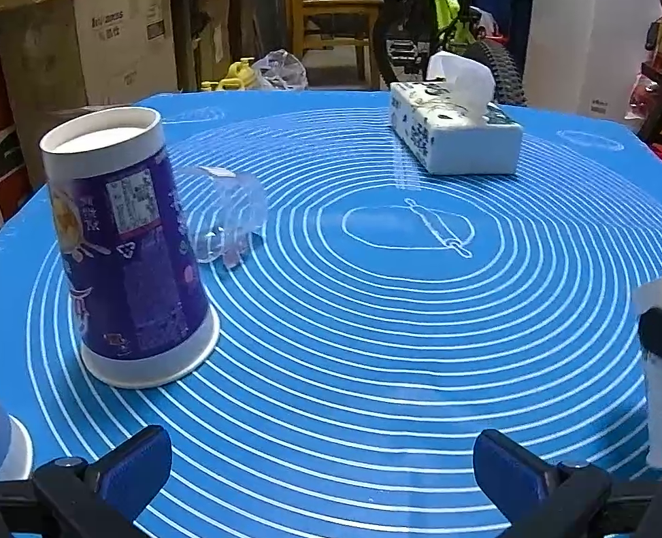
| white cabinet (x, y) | [589, 18] |
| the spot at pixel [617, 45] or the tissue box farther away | the spot at pixel [617, 45] |
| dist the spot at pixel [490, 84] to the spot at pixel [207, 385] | 0.317 m |
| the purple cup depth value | 0.199 m |
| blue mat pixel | [392, 344] |
